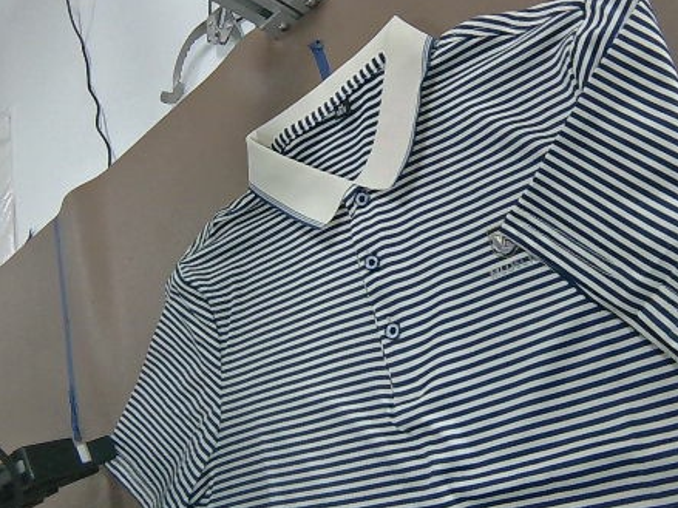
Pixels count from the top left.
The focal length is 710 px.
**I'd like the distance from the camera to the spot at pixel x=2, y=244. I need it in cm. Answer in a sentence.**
Relative to the camera, the spot at pixel x=2, y=244 sits at a depth of 114.3 cm.

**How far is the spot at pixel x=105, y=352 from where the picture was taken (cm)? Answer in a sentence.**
The distance from the camera to the spot at pixel x=105, y=352 is 70.4 cm.

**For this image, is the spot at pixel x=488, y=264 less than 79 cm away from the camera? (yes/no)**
Yes

